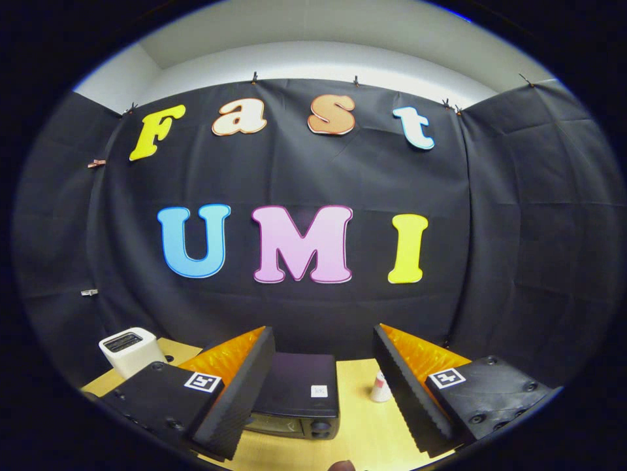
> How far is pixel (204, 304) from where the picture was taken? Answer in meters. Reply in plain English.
The z-distance from the camera to pixel (204, 304) is 0.745 m.
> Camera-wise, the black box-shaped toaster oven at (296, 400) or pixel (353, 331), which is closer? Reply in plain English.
The nearer to the camera, of the black box-shaped toaster oven at (296, 400) and pixel (353, 331), is the black box-shaped toaster oven at (296, 400).
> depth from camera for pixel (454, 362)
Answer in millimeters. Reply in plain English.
Along the camera's viewing axis, pixel (454, 362) is 71 mm out.
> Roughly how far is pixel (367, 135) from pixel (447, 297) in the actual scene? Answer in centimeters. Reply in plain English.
A straight line from pixel (367, 135) to pixel (447, 297) would be 88.5 cm long.
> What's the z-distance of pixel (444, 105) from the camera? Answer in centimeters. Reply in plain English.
The depth of pixel (444, 105) is 77.9 cm.
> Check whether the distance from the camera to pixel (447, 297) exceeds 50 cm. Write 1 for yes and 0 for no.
1
